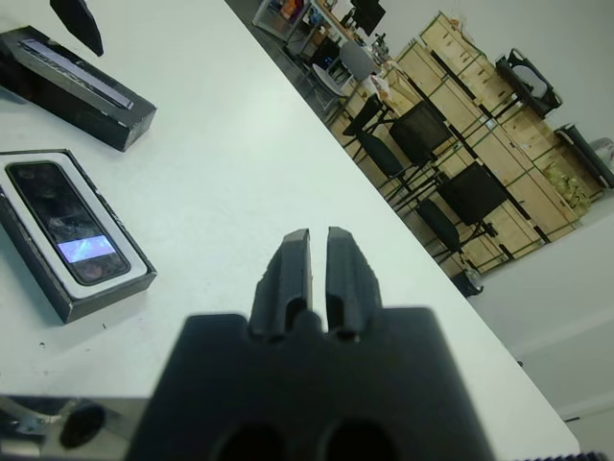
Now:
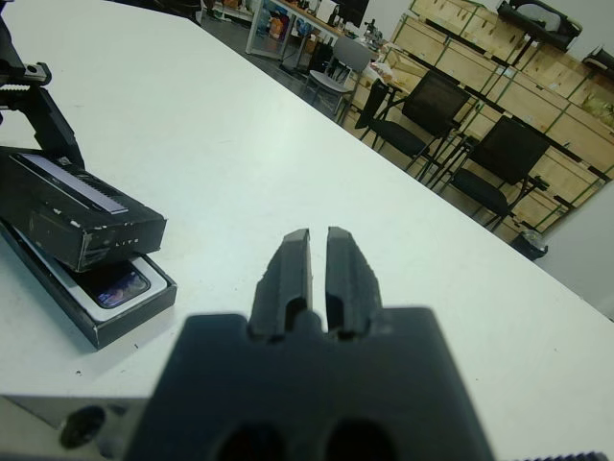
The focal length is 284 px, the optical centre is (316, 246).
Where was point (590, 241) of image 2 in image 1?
[519, 291]
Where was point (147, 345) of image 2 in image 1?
[115, 326]
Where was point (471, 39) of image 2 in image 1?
[466, 83]
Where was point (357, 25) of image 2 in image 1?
[368, 33]
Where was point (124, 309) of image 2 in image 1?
[102, 289]
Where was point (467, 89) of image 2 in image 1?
[451, 128]
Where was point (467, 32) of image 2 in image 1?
[465, 75]
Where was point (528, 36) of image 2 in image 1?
[515, 96]
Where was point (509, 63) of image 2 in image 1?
[493, 115]
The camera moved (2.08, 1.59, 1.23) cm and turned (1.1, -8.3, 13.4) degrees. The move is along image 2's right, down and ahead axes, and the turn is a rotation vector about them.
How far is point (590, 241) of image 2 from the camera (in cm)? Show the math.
In image 1: (519, 291)
Lens distortion: small
With the camera's turn undone = (519, 291) rotated by (-1.1, 8.3, -13.4) degrees = (596, 243)
Shift in x = 596 - 590 = 6 px, too small to triangulate
Estimated depth ≈ 213.6 cm
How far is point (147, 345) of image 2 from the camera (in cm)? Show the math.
In image 1: (115, 326)
Lens distortion: small
With the camera's turn undone = (115, 326) rotated by (-1.1, 8.3, -13.4) degrees = (192, 362)
Shift in x = 192 - 147 = 45 px
Pixels from centre = 192 - 316 = -124 px
Depth = (focal length · move right - pixels from centre · move ahead) / shift = (284 · 2.08 - (-124) · 1.23) / 45 = (590.72 - (-152.52)) / 45 = 743.24 / 45 = 16.5 cm
